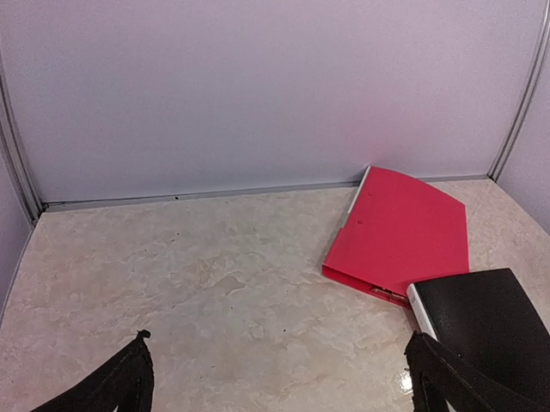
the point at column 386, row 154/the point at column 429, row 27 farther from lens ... the point at column 386, row 154
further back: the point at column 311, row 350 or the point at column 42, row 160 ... the point at column 42, row 160
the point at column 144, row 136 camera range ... 46.0 cm
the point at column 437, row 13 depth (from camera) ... 44.0 cm
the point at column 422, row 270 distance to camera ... 40.9 cm
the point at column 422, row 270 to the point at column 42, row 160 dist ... 65.4 cm
